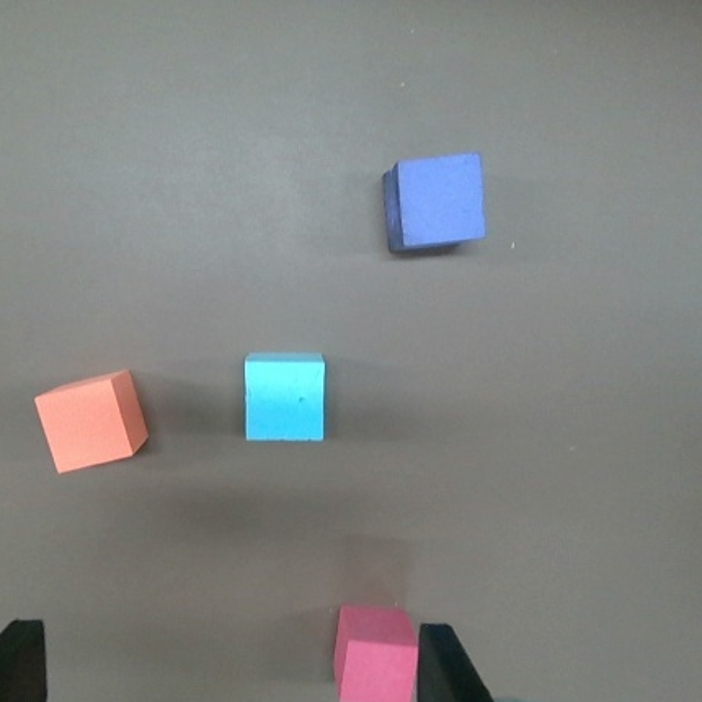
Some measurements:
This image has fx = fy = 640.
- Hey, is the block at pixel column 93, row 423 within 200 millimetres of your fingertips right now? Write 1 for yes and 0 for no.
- 0
